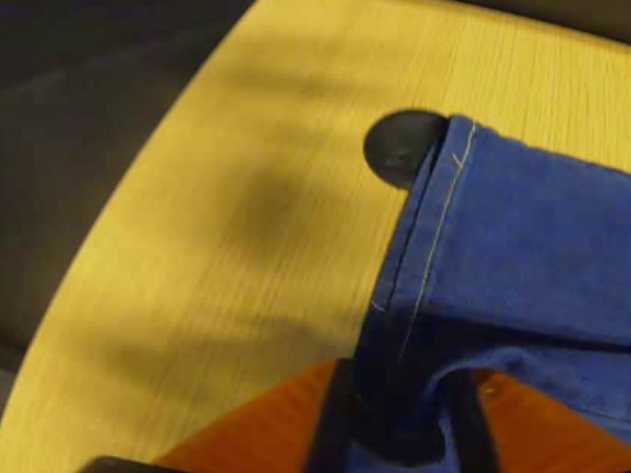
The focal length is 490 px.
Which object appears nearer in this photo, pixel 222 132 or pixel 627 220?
pixel 627 220

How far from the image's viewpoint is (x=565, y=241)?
0.710 ft

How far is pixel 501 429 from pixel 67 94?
435 mm

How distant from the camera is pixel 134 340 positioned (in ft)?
0.734

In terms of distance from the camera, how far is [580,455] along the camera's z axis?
9.4 cm

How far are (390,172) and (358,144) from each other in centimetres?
2.9

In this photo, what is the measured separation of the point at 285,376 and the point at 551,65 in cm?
27.6

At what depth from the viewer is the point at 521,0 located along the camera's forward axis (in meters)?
0.260

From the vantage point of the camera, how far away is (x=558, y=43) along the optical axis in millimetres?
293

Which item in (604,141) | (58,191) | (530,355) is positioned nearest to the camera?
(530,355)

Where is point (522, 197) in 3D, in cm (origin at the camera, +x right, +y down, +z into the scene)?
(10.5, -2.0, 23.0)

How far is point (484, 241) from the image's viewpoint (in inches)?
8.74

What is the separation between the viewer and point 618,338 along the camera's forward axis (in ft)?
0.628

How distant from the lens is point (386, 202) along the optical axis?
24.6 centimetres

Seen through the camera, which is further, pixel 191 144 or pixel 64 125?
pixel 64 125

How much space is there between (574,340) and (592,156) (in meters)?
0.127

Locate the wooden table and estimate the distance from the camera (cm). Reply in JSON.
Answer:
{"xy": [196, 232], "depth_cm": 24.8}

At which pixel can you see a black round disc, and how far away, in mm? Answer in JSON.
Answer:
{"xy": [399, 144], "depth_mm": 260}

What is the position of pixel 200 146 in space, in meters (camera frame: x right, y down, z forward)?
(-0.069, -0.057, 0.276)
